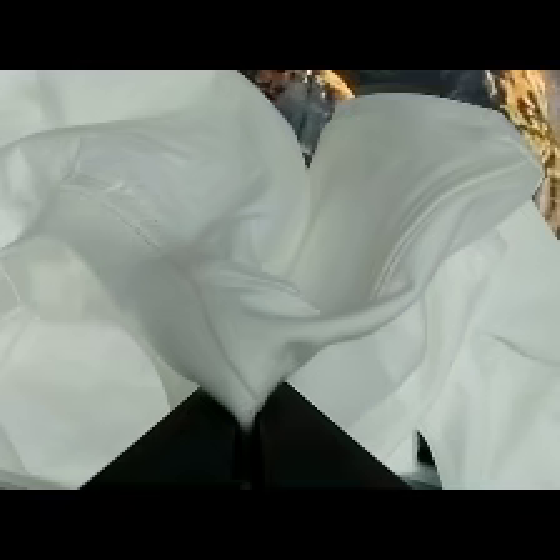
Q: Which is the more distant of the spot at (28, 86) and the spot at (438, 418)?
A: The spot at (438, 418), by depth.
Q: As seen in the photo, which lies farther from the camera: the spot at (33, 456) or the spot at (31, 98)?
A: The spot at (33, 456) is the farther one.
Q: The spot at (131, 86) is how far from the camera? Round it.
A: Estimated at 32 cm.
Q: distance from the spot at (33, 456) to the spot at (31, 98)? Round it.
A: Looks like 26 cm.
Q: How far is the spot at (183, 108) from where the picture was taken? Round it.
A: 32 cm from the camera.
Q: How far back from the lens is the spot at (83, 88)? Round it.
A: The spot at (83, 88) sits about 33 cm away.
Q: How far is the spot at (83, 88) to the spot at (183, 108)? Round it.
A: They're about 6 cm apart.
